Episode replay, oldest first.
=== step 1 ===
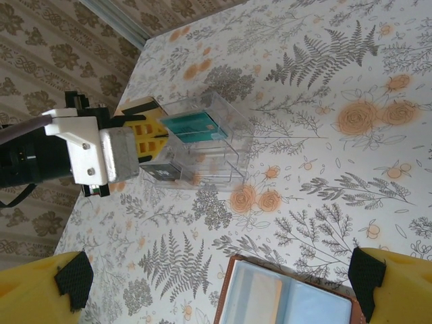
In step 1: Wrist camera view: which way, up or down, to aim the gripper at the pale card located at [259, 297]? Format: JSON {"answer": "down"}
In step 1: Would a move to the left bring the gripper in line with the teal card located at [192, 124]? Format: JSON {"answer": true}
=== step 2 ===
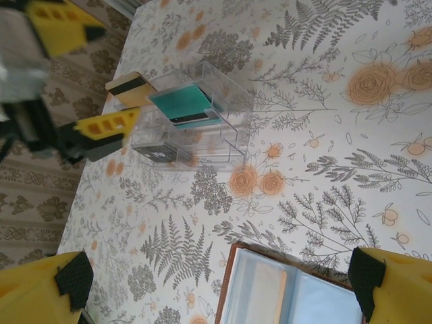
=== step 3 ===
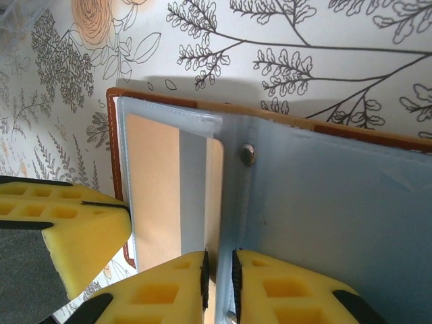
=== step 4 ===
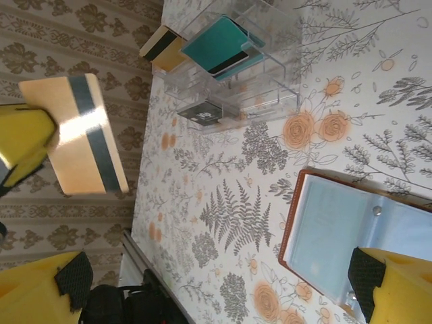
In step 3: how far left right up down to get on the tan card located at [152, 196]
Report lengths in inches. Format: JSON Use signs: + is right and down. {"right_in": -1.1, "down_in": -0.5}
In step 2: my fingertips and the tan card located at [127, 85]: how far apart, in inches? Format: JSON {"answer_in": 13.1}
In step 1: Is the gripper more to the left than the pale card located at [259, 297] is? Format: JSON {"answer": true}
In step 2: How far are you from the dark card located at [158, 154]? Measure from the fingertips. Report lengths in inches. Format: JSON {"answer_in": 13.4}
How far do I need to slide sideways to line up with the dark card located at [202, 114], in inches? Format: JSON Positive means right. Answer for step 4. {"right_in": -0.8}
